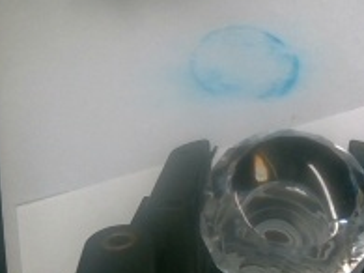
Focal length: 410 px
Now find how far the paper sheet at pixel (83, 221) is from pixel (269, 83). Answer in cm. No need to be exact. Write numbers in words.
Nine centimetres.
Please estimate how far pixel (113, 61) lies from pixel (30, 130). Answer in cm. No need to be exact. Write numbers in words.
Five centimetres.
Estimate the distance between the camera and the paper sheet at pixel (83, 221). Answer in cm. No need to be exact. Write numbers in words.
Fifteen centimetres.
